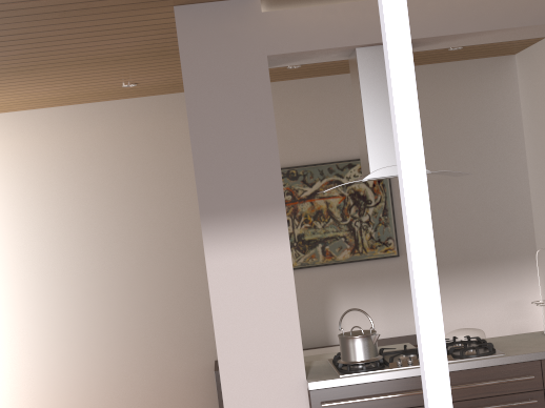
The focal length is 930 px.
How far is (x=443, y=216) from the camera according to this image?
7369mm

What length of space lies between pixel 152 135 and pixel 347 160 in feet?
5.03

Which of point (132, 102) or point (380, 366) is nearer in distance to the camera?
point (380, 366)

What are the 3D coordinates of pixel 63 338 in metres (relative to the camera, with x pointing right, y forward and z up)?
(-1.62, 7.20, -1.04)

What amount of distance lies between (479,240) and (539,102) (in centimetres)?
117

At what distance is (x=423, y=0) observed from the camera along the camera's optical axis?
4.40 metres

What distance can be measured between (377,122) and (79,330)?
3.66m

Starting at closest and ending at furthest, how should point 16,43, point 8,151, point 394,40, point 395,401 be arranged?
point 394,40 → point 395,401 → point 16,43 → point 8,151

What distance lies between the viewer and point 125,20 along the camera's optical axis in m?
4.51

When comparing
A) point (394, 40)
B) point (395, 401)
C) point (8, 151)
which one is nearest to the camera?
point (394, 40)

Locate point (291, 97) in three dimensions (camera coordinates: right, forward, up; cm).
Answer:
(15, 731, 83)

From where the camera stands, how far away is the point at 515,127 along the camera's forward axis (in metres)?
7.41

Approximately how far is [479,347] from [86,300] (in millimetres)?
3595

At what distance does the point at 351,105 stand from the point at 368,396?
11.4 ft

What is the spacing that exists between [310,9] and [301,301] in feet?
11.0

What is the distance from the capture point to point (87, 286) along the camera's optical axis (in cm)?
721

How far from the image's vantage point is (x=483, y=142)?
7.39 meters

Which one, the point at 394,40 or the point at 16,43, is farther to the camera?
the point at 16,43

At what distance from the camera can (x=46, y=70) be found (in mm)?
5612

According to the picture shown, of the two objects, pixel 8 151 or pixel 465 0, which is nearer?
pixel 465 0

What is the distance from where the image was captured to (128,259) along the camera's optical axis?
723cm

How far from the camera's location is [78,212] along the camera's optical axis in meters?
7.21

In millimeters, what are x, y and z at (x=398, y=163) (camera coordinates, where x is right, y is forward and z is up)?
(128, 951, 41)
